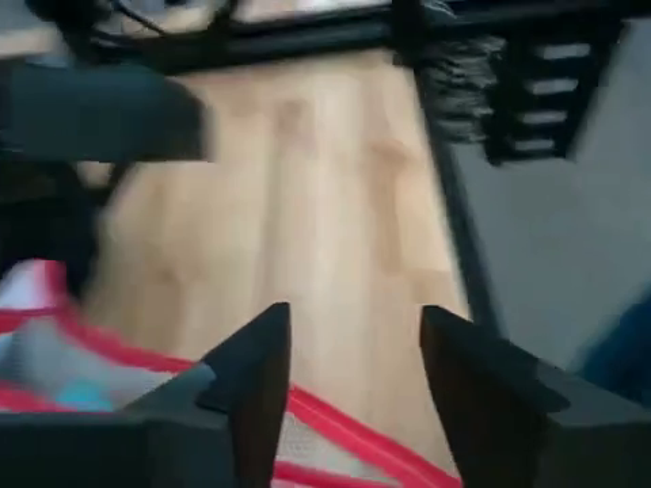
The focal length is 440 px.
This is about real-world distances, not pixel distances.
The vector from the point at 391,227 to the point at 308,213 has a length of 68 mm.
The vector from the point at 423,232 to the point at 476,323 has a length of 82 mm.
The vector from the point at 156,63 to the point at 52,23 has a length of 109 mm.
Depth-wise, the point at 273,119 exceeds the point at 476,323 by 161 mm.
